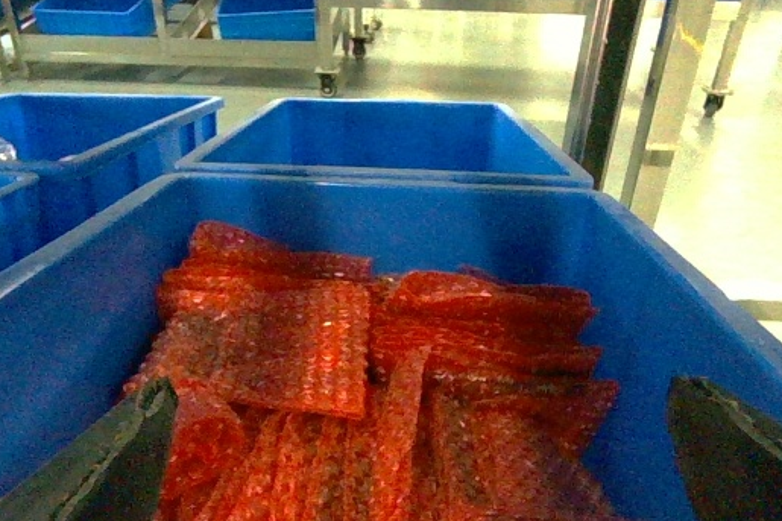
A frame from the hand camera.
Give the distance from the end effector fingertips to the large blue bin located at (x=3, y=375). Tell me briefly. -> roughly 0.244 m
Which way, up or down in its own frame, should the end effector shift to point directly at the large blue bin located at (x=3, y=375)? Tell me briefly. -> Shift down.
